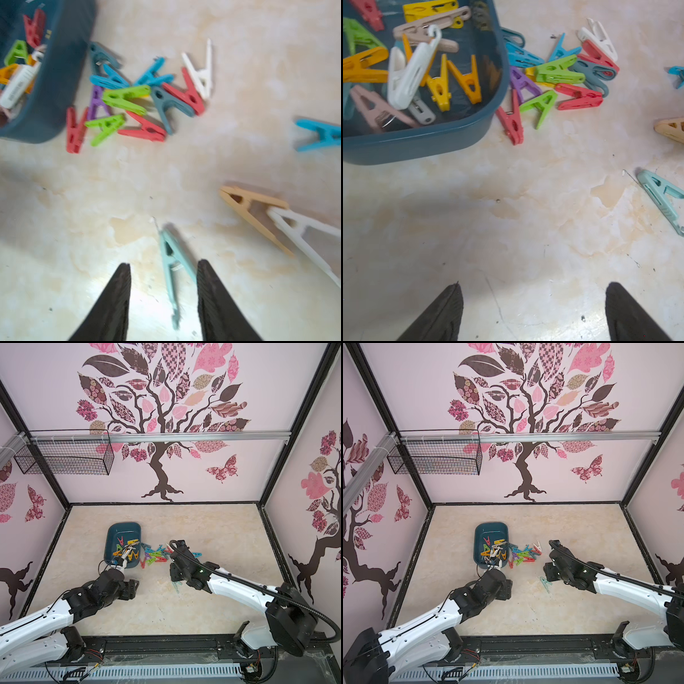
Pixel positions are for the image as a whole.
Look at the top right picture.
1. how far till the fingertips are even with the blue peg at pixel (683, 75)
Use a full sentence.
Counting only the direction the gripper points, the blue peg at pixel (683, 75) is ahead of the jaw tips by 26.5 cm.
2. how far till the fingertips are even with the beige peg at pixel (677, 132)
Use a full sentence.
Counting only the direction the gripper points, the beige peg at pixel (677, 132) is ahead of the jaw tips by 18.8 cm.
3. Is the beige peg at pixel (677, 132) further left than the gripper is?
No
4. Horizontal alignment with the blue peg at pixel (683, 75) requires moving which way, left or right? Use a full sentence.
To bring the tool in line with the blue peg at pixel (683, 75), nudge it right.
